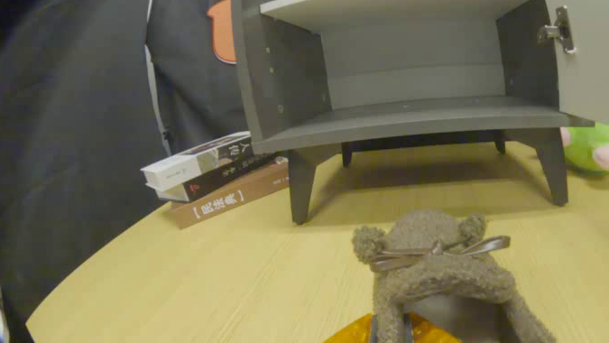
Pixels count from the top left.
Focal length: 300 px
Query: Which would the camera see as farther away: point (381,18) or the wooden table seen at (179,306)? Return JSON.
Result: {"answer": "point (381,18)"}
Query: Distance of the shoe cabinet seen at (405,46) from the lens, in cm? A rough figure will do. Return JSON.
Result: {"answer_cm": 46}
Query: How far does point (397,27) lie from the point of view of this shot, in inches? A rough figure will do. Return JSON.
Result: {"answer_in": 18}
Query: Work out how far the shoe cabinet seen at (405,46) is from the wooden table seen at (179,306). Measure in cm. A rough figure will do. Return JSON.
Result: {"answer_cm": 54}
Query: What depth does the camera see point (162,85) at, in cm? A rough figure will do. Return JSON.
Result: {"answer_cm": 93}
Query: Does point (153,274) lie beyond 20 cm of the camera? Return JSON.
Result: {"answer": true}
